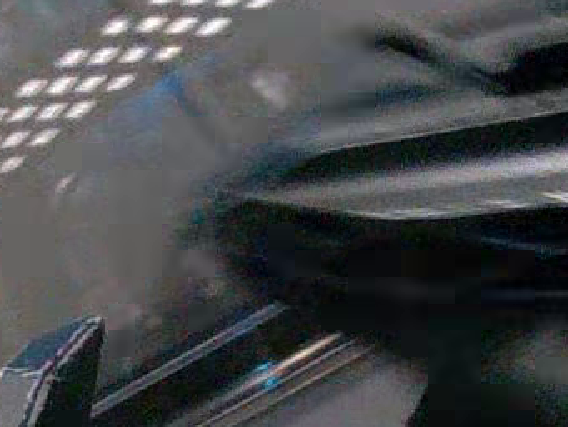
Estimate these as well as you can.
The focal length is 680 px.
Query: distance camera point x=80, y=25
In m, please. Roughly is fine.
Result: 0.28 metres
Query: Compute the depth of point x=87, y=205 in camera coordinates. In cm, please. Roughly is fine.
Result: 29 centimetres
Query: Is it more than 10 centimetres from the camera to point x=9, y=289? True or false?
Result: true
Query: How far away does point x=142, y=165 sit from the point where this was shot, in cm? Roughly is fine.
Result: 30 centimetres
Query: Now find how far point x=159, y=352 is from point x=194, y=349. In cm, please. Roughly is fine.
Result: 2 centimetres
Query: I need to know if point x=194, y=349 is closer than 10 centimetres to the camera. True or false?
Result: false
